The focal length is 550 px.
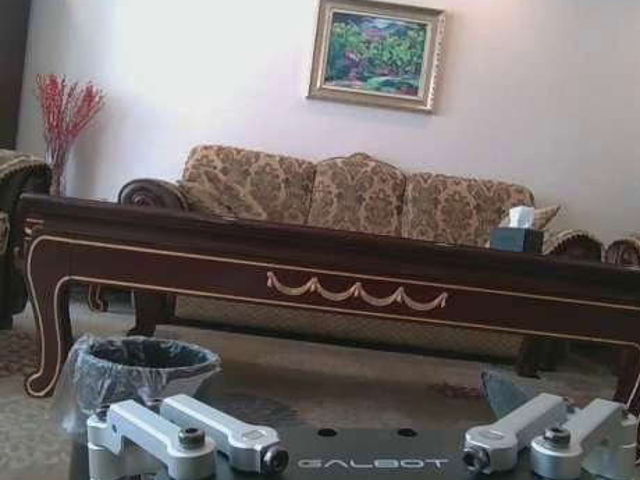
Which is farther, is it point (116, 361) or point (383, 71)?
point (383, 71)

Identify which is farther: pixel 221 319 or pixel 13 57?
pixel 13 57

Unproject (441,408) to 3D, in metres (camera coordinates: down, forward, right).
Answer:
(0.527, 1.680, 0.381)

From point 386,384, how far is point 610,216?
2.30 m

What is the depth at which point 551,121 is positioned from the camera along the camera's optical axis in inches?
135.03

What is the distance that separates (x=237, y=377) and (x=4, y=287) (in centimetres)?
95.3

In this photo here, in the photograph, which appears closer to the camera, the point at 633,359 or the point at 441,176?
the point at 633,359

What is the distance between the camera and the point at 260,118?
11.315ft

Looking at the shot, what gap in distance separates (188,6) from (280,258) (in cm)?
267.3

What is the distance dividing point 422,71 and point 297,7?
2.889 ft

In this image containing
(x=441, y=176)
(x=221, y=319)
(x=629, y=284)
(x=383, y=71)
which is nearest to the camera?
(x=629, y=284)

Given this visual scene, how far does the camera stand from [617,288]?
135.5 cm

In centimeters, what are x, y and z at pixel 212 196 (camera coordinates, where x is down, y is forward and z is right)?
(-20.7, 264.6, -51.9)

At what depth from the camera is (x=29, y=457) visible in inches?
40.79

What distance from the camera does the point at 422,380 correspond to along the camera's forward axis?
2041 mm

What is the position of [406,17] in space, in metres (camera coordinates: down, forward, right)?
(-1.391, 3.426, 0.545)

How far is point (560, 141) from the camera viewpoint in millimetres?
3427

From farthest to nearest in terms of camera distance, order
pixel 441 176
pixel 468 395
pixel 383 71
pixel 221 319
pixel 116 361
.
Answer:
pixel 383 71, pixel 441 176, pixel 221 319, pixel 468 395, pixel 116 361

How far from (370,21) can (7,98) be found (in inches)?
88.68

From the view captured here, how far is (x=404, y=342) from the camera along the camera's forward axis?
2.52 meters

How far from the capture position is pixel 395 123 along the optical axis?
344.5cm

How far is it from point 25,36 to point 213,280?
9.561 ft

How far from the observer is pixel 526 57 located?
3436 millimetres
